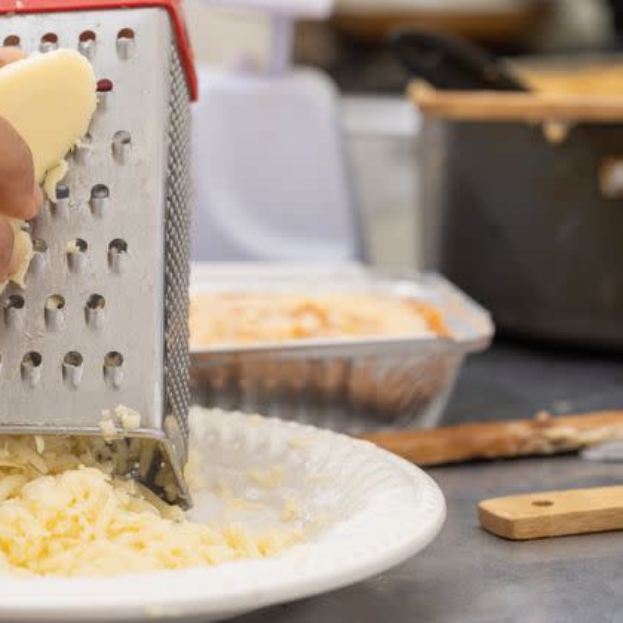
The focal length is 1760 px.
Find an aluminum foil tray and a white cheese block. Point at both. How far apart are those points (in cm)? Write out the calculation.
Aluminum foil tray: pixel (337, 361), depth ~ 85.2 cm
White cheese block: pixel (49, 137), depth ~ 64.3 cm
Difference in the image plane ~ 15.4 cm
Depth difference = 85.2 - 64.3 = 20.9 cm
Straight-line distance = sqrt(difference in the image plane**2 + depth difference**2) = sqrt(15.4**2 + 20.9**2) = 26.0 cm
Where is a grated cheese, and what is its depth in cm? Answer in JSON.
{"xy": [25, 516], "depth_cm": 61.2}
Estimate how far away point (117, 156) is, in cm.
66.4
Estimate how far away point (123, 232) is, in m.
0.652
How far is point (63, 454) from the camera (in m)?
0.652
